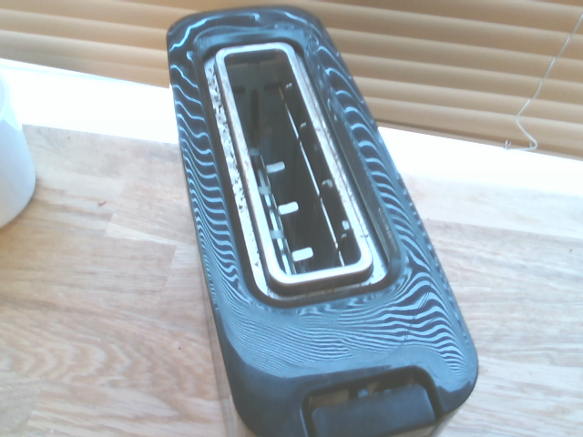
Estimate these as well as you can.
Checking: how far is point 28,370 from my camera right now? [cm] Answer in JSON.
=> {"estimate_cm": 30.3}
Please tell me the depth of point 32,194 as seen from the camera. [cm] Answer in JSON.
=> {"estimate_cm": 37.2}
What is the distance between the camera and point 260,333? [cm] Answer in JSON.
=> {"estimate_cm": 17.5}
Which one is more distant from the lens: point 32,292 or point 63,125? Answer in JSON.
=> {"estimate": "point 63,125"}
